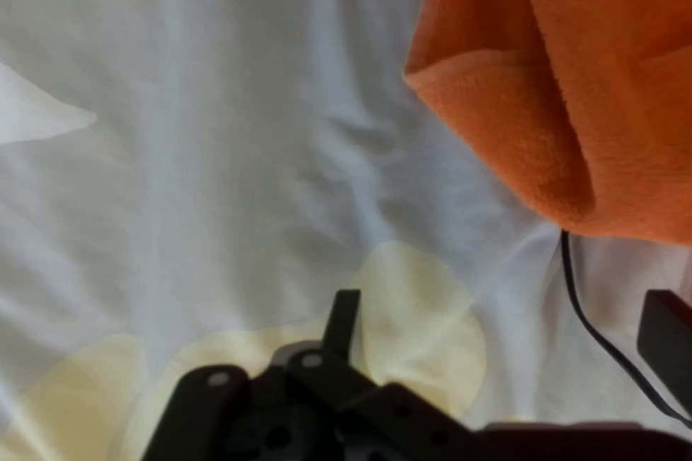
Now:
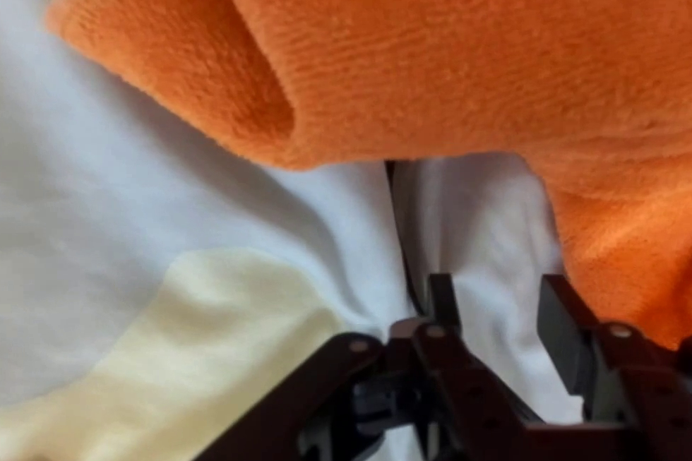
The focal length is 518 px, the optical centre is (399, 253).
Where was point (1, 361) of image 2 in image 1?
[296, 289]
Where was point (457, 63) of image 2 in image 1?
out of view
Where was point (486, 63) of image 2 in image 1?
out of view
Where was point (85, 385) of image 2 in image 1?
hidden
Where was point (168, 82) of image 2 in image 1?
[494, 148]
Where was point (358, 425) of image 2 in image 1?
on the gripper
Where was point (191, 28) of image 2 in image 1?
[521, 113]
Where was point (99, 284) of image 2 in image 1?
[367, 249]
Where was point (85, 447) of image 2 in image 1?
hidden
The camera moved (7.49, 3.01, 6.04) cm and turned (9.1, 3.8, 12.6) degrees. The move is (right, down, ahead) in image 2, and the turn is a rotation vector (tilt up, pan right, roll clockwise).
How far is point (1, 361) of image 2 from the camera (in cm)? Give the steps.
In image 1: (296, 289)
Lens distortion: small
Without the rotation = (296, 289) rotated by (-9.1, -3.8, -12.6) degrees = (277, 401)
Disparity in x = 277 − 1 = 276 px
Pixels from centre = 277 − 399 = -122 px
Depth = (focal length × move right − pixels from centre × move ahead) / disparity = (518 × 7.49 − (-122) × 6.04) / 276 = (3879.82 − (-736.88)) / 276 = 4616.7 / 276 = 16.7 cm
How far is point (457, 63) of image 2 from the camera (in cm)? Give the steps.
In image 1: out of view, so can't triangulate
Depth by eye ≈ 11.0 cm
